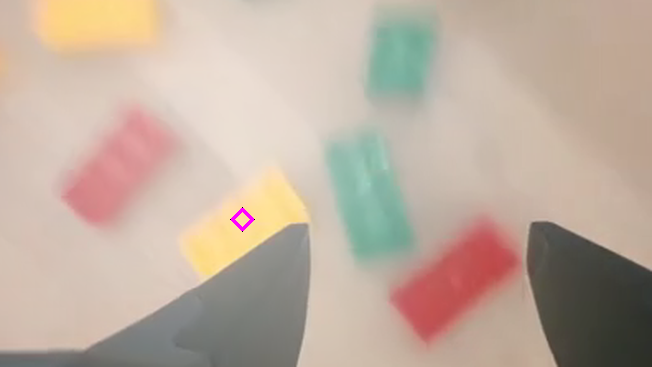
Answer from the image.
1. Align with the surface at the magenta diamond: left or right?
left
